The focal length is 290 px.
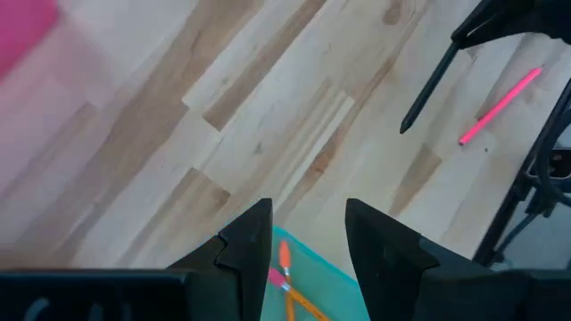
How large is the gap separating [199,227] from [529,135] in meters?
0.42

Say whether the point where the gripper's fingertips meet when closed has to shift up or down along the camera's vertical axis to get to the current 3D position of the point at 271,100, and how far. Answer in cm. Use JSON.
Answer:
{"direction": "up", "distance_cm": 7.9}

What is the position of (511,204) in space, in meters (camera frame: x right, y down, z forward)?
(0.279, 0.052, 0.356)

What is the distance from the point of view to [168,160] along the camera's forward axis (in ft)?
0.83

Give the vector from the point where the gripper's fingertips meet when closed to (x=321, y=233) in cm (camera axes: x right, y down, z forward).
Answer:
(2.4, 5.1, 18.0)

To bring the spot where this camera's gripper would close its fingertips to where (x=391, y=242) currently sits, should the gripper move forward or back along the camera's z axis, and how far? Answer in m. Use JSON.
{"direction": "back", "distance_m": 0.038}

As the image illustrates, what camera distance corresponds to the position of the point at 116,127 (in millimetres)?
242

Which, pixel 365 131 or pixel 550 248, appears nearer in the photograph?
pixel 365 131

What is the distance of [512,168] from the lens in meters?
0.36

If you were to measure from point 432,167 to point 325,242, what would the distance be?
0.15 m

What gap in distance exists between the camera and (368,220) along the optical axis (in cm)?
8.5

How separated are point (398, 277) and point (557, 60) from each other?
0.49m

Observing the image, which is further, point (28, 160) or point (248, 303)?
point (28, 160)

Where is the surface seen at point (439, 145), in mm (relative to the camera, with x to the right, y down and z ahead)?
(174, -20, 330)

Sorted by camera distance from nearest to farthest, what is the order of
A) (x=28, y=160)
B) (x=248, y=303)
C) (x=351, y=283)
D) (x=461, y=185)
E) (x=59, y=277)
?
(x=59, y=277)
(x=248, y=303)
(x=28, y=160)
(x=351, y=283)
(x=461, y=185)

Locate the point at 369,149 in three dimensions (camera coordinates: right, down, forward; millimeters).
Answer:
(87, -14, 306)

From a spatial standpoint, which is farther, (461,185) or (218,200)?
(461,185)

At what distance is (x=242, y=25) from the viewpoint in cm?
27.3

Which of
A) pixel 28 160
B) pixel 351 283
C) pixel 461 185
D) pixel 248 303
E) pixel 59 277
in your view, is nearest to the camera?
pixel 59 277

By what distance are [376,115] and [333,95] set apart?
0.05 meters

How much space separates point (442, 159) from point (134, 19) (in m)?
0.34

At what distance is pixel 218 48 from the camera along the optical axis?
0.27 metres

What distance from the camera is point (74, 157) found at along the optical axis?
0.23 metres

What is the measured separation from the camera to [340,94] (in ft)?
0.98

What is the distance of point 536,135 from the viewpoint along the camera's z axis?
37.1 centimetres

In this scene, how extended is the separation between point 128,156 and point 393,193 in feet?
0.86

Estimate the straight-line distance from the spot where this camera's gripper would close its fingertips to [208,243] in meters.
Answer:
0.05
